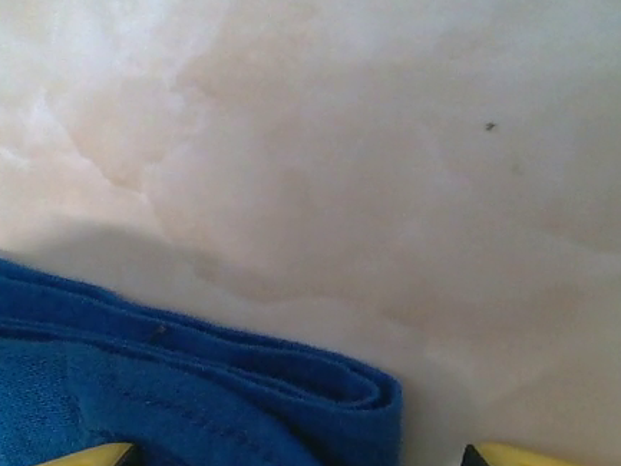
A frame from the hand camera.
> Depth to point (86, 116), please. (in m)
0.107 m
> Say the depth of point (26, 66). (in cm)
11.1 cm
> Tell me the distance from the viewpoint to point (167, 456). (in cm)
9.2 cm
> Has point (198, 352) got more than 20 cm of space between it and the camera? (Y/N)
N
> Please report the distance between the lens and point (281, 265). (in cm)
9.8 cm
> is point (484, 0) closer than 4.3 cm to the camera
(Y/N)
N
